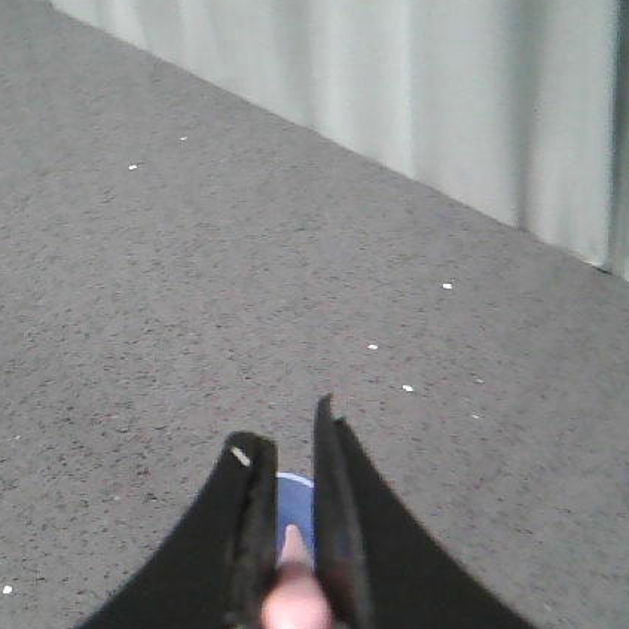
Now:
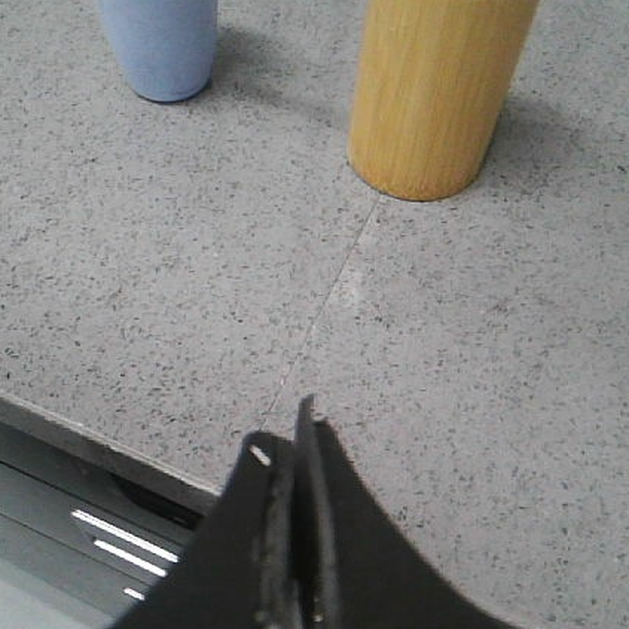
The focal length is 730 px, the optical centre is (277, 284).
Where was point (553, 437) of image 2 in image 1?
out of view
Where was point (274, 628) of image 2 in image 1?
on the gripper
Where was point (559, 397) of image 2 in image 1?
out of view
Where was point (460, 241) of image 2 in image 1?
out of view
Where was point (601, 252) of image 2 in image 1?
out of view
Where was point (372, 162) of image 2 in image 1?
out of view
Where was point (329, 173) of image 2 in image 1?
out of view
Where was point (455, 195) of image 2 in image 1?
out of view
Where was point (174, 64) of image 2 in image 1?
out of view
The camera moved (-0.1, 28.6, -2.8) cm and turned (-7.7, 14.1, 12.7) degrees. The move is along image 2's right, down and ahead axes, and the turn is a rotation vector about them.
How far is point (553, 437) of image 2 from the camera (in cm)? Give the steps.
Match in image 1: out of view, so can't triangulate
Depth by eye ≈ 33.6 cm
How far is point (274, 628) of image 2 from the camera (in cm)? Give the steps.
Match in image 1: it moves with the camera, so can't triangulate
Depth by eye ≈ 6.8 cm
